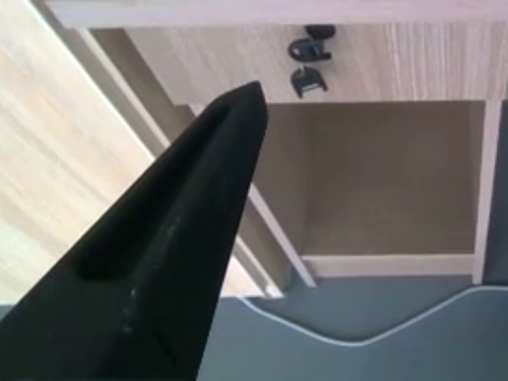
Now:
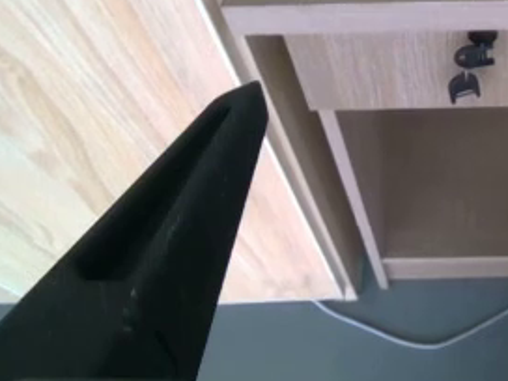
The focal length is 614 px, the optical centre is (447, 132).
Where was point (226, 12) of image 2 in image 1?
[51, 4]
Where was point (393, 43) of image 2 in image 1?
[234, 37]
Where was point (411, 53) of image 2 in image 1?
[256, 47]
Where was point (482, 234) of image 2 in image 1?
[403, 232]
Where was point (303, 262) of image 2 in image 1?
hidden
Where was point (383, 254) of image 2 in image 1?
[302, 252]
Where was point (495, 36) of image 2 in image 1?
[333, 30]
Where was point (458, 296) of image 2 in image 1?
[384, 294]
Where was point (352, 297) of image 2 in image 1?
[277, 294]
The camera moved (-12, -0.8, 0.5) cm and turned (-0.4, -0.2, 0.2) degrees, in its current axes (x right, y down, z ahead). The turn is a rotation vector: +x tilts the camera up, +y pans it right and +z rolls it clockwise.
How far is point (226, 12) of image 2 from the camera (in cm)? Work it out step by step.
Match in image 1: (51, 4)
Lens distortion: too large to triangulate
Estimated depth ~ 40.6 cm
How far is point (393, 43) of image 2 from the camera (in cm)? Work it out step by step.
Match in image 1: (234, 37)
Lens distortion: small
Corrected for the turn = (234, 37) rotated by (0.4, 0.2, -0.2) degrees = (236, 33)
Shift in x = 236 - 393 = -157 px
Pixels from centre = 236 - 447 = -211 px
Depth = (focal length * move right - pixels from centre * move ahead) / shift = (614 * (-12) - (-211) * 0.5) / (-157) = (-7368 - (-105.5)) / (-157) = -7262.5 / (-157) = 46.3 cm
